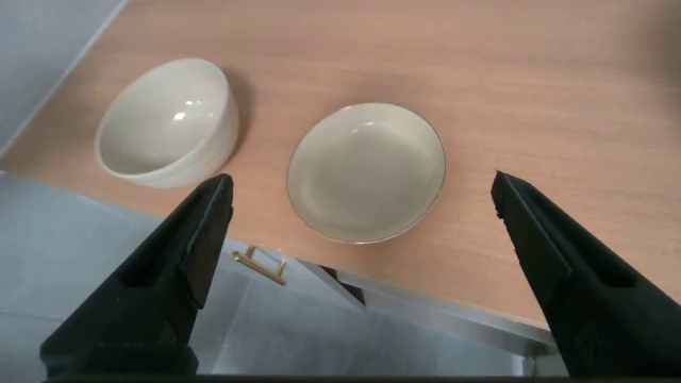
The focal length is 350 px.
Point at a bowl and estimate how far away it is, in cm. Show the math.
Pixel: (367, 165)
Edges: (288, 173), (445, 173)
Span in the image = 445 − 288 = 157 px
Actual span ≈ 14.2 cm
Distance from the camera = focal length × actual span / span in the image = 350 × 14.2 / 157 = 31.7 cm
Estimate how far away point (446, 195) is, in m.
0.29
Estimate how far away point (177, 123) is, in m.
0.41
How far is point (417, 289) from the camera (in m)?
0.26
